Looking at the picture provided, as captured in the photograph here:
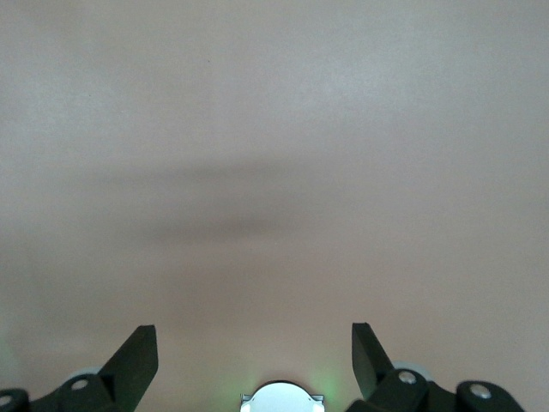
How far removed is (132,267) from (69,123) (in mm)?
304

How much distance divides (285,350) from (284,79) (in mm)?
549

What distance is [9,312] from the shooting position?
0.733 meters

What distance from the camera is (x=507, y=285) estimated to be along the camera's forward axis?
2.107 ft

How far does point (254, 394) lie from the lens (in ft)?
2.436

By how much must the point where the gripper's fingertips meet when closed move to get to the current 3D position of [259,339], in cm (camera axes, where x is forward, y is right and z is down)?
(54.7, -2.6, 22.4)

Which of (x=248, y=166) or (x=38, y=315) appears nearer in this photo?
(x=248, y=166)

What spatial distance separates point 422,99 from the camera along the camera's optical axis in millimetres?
563

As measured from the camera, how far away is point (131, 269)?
68.7 centimetres

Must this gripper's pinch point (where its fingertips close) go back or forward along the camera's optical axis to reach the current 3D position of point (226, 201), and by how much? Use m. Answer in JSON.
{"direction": "forward", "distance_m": 0.471}

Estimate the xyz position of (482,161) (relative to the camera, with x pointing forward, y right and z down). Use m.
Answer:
(0.584, 0.365, -0.081)

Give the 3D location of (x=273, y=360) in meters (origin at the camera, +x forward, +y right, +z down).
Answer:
(0.723, -0.008, 0.334)

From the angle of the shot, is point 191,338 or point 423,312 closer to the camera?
point 423,312

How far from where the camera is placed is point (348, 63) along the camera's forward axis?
55.6 cm

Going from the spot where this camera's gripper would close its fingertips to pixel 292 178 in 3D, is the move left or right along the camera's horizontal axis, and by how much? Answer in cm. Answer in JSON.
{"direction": "right", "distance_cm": 4.1}

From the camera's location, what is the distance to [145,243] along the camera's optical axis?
2.199 feet

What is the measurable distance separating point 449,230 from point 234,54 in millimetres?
504

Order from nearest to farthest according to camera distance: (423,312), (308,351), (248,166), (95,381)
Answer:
(95,381) → (248,166) → (423,312) → (308,351)

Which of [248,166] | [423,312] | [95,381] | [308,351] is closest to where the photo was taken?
[95,381]

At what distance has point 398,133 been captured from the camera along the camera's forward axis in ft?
1.907

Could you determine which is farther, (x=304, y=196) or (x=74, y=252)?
(x=74, y=252)

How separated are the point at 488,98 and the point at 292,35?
346 millimetres

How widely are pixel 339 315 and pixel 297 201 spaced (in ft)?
0.845

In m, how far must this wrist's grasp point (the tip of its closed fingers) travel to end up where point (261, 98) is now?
0.488

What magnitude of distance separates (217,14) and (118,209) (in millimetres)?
405

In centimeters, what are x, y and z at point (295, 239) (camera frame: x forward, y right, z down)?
(64.6, 3.7, 6.1)

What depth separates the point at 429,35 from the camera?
0.537 m
